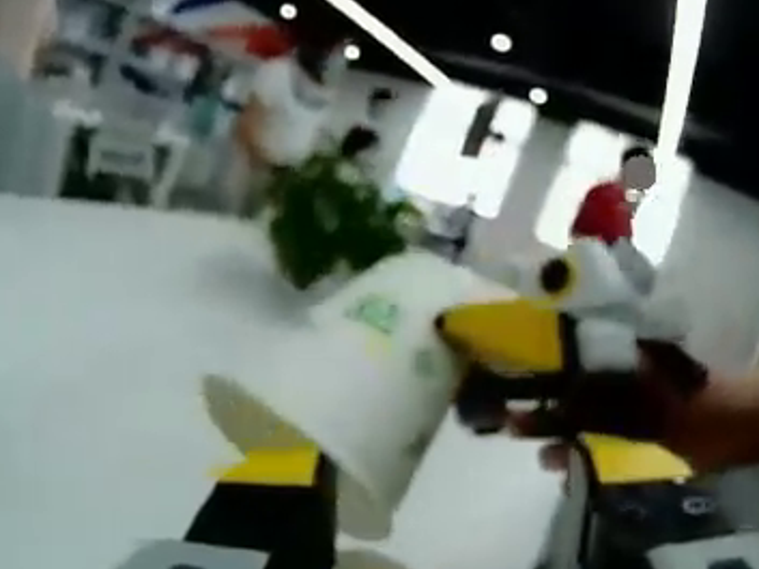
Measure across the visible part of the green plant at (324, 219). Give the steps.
Real span ≈ 23.2 cm
Endpoints: (273, 245), (379, 192)
Span in the image = sqrt((379 - 273)^2 + (245 - 192)^2) = 119 px
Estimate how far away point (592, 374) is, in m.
0.175
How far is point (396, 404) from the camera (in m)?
0.114
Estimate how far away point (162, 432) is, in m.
0.378
